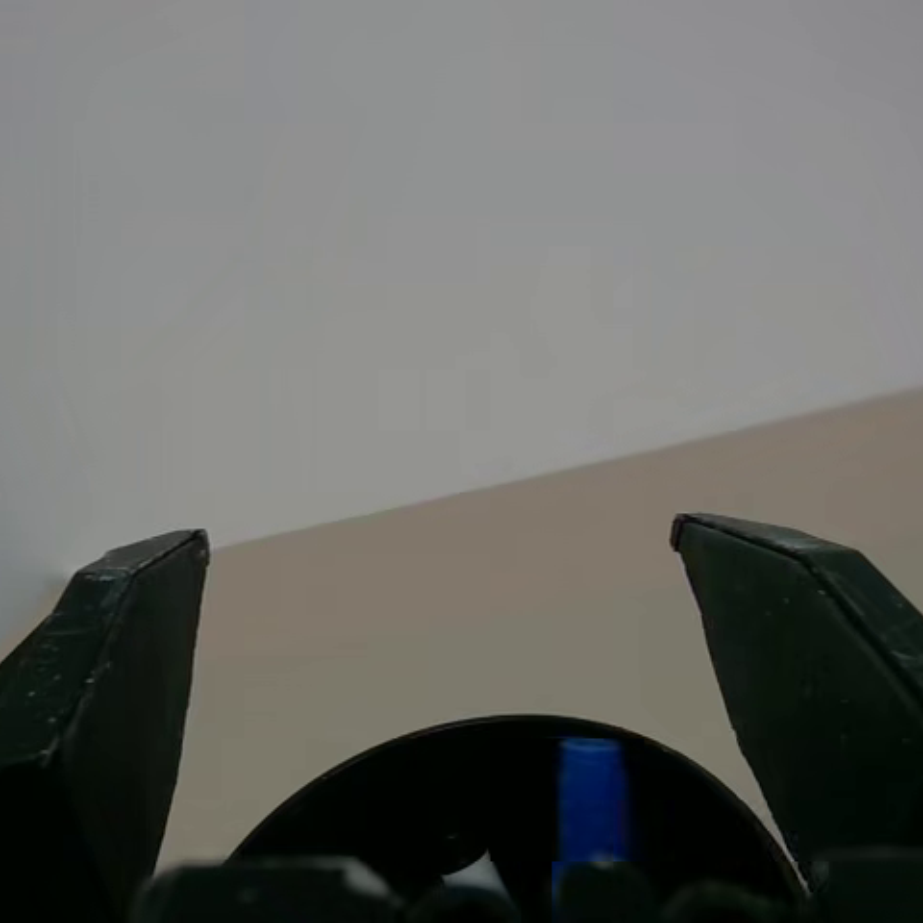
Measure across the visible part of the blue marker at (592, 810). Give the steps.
Physical span ≈ 1.9 cm
Edge pixels: (557, 809), (628, 812)
Span in the image = sqrt((628 - 557)^2 + (812 - 809)^2) = 71 px
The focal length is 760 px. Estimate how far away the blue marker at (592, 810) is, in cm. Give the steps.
Distance from the camera = focal length * physical span / span in the image = 760 * 1.9 / 71 = 20.3 cm
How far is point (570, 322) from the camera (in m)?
0.535
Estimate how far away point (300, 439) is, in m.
0.600
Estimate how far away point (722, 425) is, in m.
0.542
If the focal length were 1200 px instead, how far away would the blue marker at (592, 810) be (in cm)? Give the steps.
Distance from the camera = focal length * physical span / span in the image = 1200 * 1.9 / 71 = 32.1 cm
